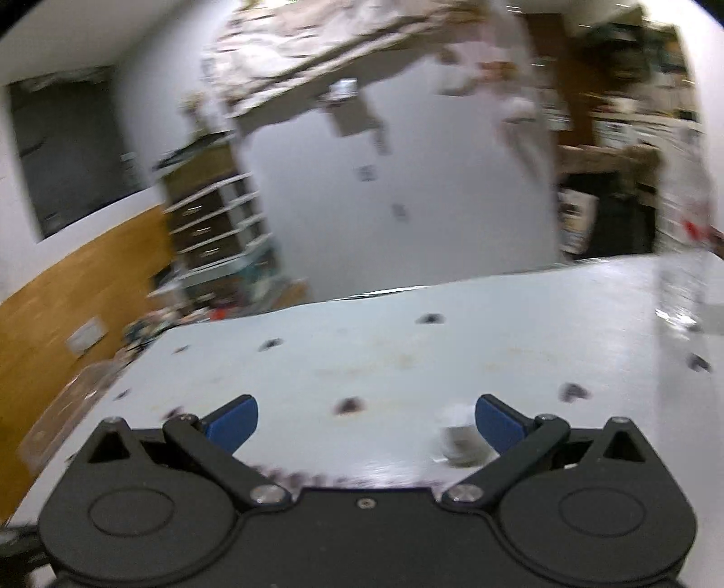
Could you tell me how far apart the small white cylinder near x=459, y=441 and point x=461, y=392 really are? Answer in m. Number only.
0.08

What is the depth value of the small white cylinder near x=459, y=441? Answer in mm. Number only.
249

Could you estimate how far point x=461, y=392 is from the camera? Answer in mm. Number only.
320

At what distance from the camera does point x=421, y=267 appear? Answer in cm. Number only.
127

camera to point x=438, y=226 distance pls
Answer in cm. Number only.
117

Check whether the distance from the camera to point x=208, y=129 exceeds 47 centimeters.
Yes.

